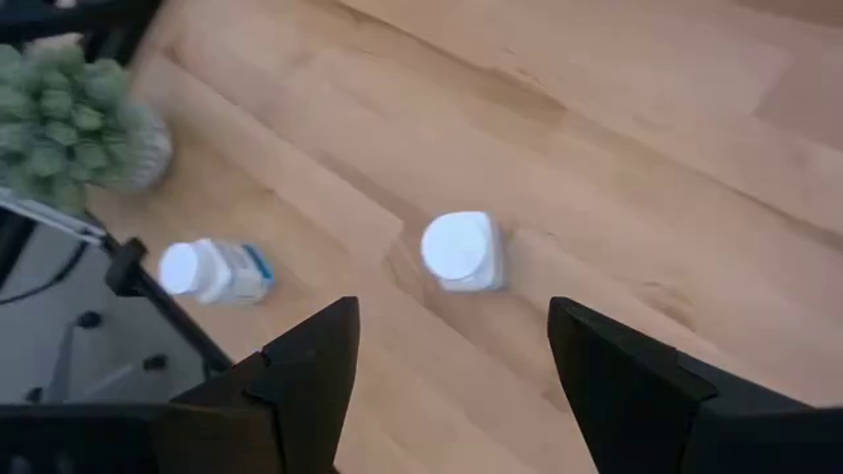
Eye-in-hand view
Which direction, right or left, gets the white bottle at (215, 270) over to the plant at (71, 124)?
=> left
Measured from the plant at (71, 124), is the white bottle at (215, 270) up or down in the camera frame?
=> down
